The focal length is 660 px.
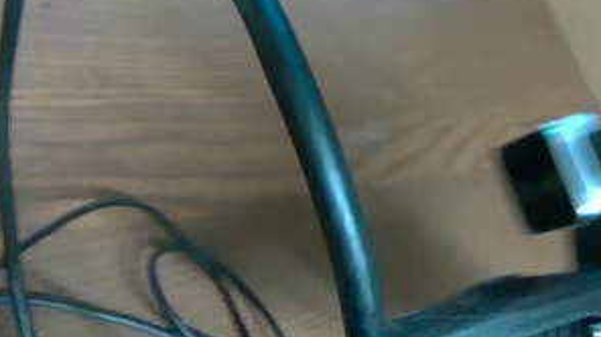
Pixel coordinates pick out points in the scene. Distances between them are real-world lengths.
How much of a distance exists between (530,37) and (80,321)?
2.222 ft

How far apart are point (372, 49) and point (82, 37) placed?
0.893 feet

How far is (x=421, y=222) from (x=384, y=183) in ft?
0.147

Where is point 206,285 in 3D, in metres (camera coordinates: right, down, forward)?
(-0.054, 0.069, 0.399)

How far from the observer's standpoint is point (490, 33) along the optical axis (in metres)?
0.765

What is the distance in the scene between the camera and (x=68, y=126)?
1.292ft

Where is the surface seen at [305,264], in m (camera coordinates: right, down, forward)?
(0.005, 0.065, 0.448)

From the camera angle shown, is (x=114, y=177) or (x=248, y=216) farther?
(x=248, y=216)

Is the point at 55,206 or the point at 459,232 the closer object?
the point at 55,206

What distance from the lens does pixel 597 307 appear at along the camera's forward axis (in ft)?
0.652

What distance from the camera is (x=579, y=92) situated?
84.8 cm

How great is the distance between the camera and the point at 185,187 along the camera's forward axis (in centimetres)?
42.0

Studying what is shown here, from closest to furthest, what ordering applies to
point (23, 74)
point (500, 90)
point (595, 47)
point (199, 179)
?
point (23, 74) < point (199, 179) < point (500, 90) < point (595, 47)

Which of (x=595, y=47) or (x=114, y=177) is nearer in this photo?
(x=114, y=177)

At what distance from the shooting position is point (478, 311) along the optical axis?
20.8 centimetres

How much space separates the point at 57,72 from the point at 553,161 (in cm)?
29.2

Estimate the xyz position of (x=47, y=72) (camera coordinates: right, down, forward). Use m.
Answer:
(-0.145, -0.056, 0.402)

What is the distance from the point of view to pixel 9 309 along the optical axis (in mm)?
333

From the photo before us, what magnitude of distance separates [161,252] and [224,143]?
3.73 inches

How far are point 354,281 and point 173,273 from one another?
0.317 metres

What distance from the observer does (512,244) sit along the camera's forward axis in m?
0.601

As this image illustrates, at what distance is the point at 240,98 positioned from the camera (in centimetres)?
48.1

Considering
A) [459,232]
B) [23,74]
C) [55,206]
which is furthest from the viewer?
[459,232]
